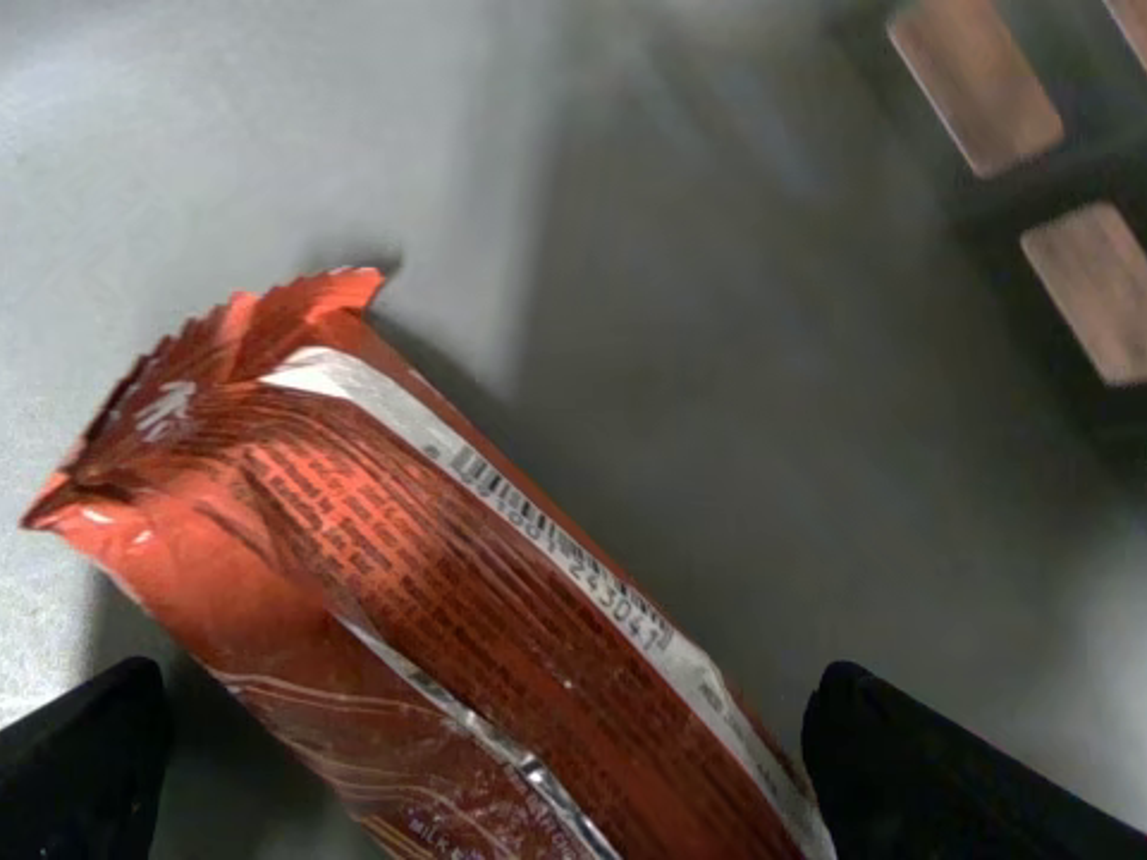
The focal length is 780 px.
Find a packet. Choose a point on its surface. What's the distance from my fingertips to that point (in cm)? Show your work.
Where the fingertips would meet: at (473, 706), depth ≈ 9.5 cm
Packet: at (280, 490), depth ≈ 7.6 cm
Forward = object depth - fingertip depth = 7.6 - 9.5 = -1.9 cm
Right of the fingertips ≈ -1.9 cm
Down from the fingertips ≈ -2.8 cm
Straight-line distance = sqrt(forward^2 + right^2 + down^2) = sqrt((-1.9)^2 + (-1.9)^2 + (-2.8)^2) = 3.9 cm
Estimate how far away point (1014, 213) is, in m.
0.111
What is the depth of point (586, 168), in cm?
11.4
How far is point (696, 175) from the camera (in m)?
0.118
